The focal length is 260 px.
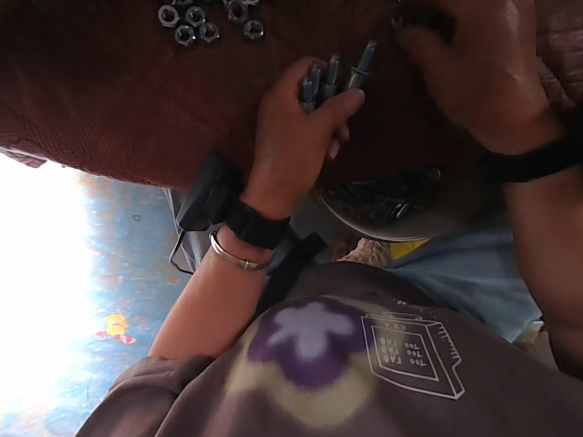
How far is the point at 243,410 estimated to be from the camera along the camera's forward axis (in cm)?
15.5

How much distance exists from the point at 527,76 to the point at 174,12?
0.859ft

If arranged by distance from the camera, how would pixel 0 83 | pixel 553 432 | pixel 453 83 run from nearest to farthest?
1. pixel 553 432
2. pixel 453 83
3. pixel 0 83

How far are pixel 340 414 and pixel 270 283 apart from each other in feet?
0.65

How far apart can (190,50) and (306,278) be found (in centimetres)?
26.4

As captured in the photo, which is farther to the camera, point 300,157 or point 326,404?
point 300,157

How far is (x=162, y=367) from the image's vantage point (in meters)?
0.21

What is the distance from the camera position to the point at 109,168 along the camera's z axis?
0.802ft

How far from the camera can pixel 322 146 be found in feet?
0.66

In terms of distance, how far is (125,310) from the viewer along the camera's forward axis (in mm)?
808

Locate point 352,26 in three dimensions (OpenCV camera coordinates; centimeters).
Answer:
(5.1, -16.0, 21.9)

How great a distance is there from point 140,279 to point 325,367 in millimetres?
778

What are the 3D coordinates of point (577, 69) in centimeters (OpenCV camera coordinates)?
(23.9, -12.5, 22.0)

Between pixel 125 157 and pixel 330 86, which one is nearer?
pixel 330 86

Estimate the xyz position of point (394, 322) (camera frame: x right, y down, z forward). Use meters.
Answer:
(0.082, 0.083, 0.209)

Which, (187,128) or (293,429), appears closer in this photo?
(293,429)

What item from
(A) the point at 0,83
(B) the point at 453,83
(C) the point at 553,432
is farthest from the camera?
(A) the point at 0,83

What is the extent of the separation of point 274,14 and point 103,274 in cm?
85.6

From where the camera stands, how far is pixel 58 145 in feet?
0.75

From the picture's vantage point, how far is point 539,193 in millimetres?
196

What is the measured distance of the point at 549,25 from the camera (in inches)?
8.47

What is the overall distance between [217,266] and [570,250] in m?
0.27

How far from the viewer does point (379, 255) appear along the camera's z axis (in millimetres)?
490
